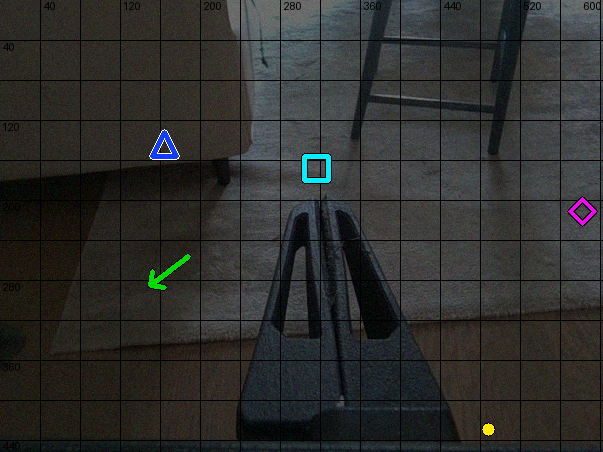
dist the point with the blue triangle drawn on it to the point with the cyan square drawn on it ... 40.0 cm
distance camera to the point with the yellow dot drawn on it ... 67.0 cm
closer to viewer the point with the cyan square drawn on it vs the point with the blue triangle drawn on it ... the point with the blue triangle drawn on it
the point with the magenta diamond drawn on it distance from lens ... 95.3 cm
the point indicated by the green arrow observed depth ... 87.7 cm
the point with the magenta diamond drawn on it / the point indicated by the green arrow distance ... 100.0 cm
